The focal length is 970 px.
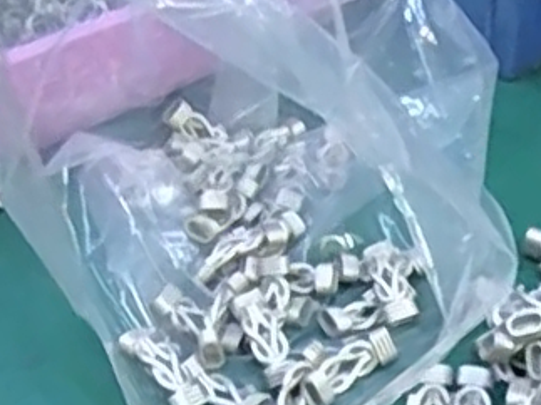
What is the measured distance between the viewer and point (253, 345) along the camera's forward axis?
40.7 centimetres

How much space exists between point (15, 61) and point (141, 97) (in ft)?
0.339

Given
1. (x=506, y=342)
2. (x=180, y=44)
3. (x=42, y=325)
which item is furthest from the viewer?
(x=180, y=44)

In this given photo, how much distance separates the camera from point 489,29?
0.555 meters

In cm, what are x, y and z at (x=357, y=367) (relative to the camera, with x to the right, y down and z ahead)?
(3.6, 6.8, 40.4)

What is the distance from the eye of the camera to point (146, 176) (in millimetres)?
495

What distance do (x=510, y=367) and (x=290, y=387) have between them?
0.297ft

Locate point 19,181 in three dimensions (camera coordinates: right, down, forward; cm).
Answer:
(-10.8, -0.9, 42.2)

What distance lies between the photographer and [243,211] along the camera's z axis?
46.6cm

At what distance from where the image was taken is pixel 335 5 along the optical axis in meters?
0.407

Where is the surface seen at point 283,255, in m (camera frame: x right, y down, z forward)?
(0.006, 0.024, 0.436)

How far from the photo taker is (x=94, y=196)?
469 millimetres

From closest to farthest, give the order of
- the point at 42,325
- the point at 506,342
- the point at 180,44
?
the point at 506,342, the point at 42,325, the point at 180,44

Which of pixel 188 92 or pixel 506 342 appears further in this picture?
pixel 188 92

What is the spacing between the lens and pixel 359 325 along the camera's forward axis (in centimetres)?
42.2

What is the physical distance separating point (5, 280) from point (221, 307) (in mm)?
112

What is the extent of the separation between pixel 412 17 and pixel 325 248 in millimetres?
117

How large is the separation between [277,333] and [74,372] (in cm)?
8.7

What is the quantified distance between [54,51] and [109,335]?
14.7cm

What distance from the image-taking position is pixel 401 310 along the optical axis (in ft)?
1.358

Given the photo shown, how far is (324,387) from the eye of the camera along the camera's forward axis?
395 millimetres

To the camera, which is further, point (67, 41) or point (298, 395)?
point (67, 41)

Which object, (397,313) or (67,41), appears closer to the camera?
(397,313)
